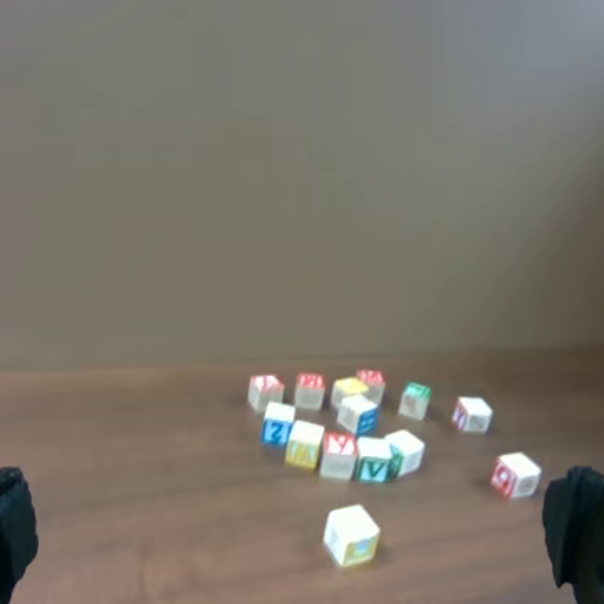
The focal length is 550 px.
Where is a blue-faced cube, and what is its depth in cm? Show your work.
Position in the image: (281, 413)
Edges: (273, 446), (282, 404)
Apparent span = sqrt((282 - 273)^2 + (446 - 404)^2) = 43 px
Real span ≈ 4.1 cm
Depth = focal length * real span / apparent span = 550 * 4.1 / 43 = 52.4 cm
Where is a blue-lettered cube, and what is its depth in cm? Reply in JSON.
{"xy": [358, 411], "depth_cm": 58.0}
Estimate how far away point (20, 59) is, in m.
0.499
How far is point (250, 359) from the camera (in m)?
0.710
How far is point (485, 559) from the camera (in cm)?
44.3
